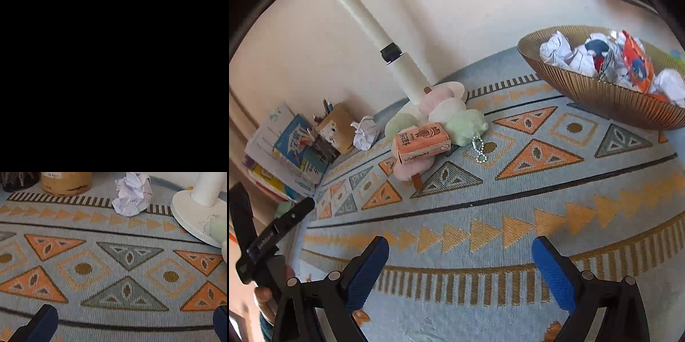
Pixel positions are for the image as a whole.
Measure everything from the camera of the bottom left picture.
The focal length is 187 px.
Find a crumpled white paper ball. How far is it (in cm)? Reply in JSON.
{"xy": [132, 191], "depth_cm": 25.7}
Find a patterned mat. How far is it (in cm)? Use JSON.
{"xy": [105, 268], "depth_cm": 20.5}
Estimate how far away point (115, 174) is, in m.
0.353
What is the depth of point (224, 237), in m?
0.229
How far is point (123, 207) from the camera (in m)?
0.263
